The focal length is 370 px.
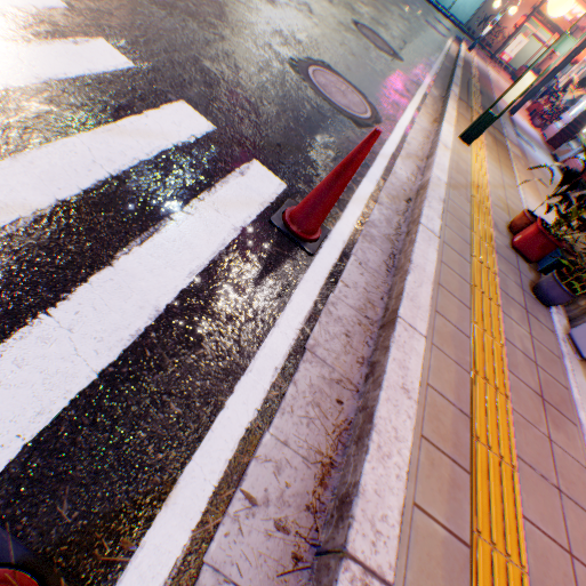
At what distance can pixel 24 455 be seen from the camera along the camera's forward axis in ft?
3.70

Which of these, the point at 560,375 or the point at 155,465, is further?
the point at 560,375

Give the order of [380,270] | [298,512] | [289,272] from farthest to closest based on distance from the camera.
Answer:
1. [380,270]
2. [289,272]
3. [298,512]

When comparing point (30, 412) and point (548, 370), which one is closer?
point (30, 412)

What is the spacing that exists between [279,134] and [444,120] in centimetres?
438

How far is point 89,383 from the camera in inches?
53.2

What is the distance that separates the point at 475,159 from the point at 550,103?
35.1ft

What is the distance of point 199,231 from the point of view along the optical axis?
6.97 ft

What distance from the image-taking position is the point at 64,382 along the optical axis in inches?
51.4

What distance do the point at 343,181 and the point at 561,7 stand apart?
4.94 m

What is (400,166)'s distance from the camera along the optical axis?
4591 millimetres

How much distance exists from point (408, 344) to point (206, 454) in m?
1.35

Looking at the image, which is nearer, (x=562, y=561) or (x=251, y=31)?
(x=562, y=561)

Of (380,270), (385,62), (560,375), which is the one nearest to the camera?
(380,270)

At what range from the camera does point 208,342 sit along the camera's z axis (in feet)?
5.72

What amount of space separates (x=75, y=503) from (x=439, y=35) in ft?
73.8

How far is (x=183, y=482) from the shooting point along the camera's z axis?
4.43 feet

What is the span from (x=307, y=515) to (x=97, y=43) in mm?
3369

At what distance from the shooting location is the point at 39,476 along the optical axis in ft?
3.68

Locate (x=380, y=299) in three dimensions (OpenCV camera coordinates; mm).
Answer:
(629, 48, 2713)

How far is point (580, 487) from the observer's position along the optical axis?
7.84 ft

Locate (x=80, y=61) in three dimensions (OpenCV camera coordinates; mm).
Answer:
(-1470, -1603, 2404)

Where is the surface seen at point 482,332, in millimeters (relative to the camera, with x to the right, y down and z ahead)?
(1387, 293, 2822)
